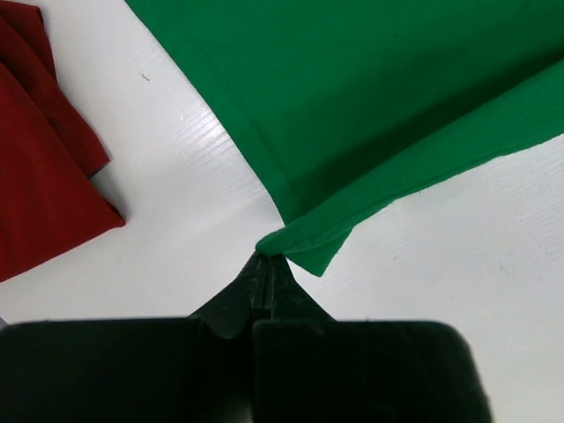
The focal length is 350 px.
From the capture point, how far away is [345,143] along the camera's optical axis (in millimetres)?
229

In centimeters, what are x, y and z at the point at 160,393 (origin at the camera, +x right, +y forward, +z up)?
(-1.1, 3.0, -1.6)

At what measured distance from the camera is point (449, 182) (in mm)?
247

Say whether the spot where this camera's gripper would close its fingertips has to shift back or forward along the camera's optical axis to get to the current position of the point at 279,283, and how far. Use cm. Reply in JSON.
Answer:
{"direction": "back", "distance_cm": 4.9}

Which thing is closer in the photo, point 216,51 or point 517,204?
point 216,51

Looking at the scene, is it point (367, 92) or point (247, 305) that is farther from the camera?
point (367, 92)

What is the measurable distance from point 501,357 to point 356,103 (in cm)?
25.6

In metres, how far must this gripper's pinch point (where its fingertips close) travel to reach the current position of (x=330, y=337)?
0.12

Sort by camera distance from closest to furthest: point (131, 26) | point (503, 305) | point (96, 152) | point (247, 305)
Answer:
1. point (247, 305)
2. point (131, 26)
3. point (96, 152)
4. point (503, 305)

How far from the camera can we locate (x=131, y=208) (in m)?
0.28

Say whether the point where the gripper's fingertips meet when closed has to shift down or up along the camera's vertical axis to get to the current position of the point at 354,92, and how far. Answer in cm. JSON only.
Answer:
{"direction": "up", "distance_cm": 9.3}

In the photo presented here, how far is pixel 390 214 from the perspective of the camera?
26.1 centimetres

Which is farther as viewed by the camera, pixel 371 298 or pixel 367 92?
pixel 371 298

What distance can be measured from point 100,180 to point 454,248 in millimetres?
284

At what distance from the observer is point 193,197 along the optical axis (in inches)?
10.70

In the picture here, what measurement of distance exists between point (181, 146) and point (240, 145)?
0.147 ft

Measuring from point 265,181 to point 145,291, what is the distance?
15.6 cm

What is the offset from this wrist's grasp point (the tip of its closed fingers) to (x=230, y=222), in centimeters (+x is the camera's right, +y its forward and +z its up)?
(-3.7, 12.7, 1.1)

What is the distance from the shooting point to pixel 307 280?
0.29m

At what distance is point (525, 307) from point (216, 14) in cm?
32.1

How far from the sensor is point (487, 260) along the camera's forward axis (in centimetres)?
26.7

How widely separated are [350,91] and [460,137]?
7.1 centimetres

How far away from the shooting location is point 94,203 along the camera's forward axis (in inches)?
9.95

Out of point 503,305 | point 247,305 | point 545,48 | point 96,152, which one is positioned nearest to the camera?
point 247,305

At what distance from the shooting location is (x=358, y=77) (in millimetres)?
211

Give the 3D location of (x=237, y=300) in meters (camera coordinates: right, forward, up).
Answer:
(-0.012, 0.088, -0.021)

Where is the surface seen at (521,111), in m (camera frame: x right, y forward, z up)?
(0.130, 0.187, 0.058)
